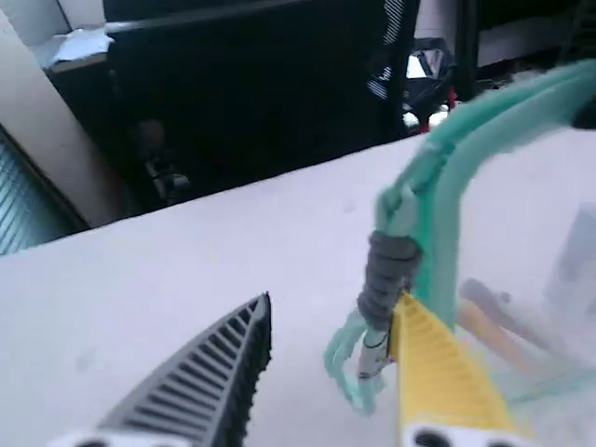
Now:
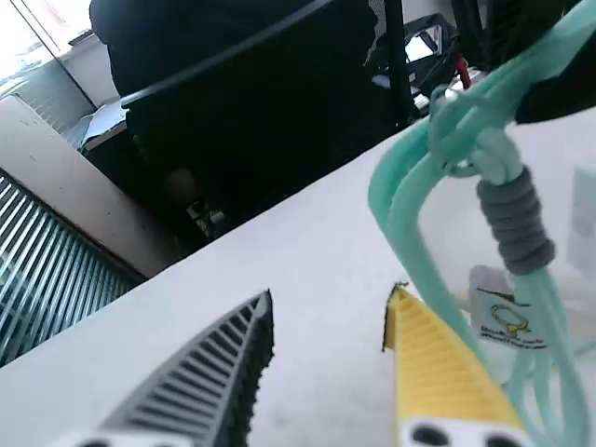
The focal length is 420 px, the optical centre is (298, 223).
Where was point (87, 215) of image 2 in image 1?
[37, 142]
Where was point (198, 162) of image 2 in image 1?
[176, 117]
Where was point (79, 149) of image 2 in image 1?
[45, 69]
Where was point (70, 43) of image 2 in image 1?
out of view
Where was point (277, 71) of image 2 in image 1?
[283, 44]
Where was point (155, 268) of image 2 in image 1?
[102, 217]
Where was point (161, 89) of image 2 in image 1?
[155, 28]
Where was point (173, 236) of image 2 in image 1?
[124, 186]
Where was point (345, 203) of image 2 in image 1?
[325, 199]
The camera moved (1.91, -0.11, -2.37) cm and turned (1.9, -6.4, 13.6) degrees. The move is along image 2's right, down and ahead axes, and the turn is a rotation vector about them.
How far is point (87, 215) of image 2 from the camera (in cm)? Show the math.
In image 1: (37, 142)
Lens distortion: small
Corrected for the turn = (37, 142) rotated by (-1.9, 6.4, -13.6) degrees = (89, 215)
Parallax in x = 89 - 87 = 2 px, too small to triangulate
Depth by eye ≈ 122.5 cm
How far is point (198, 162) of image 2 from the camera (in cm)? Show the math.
In image 1: (176, 117)
Lens distortion: small
Corrected for the turn = (176, 117) rotated by (-1.9, 6.4, -13.6) degrees = (207, 159)
Parallax in x = 207 - 198 = 9 px, too small to triangulate
Depth by eye ≈ 71.0 cm
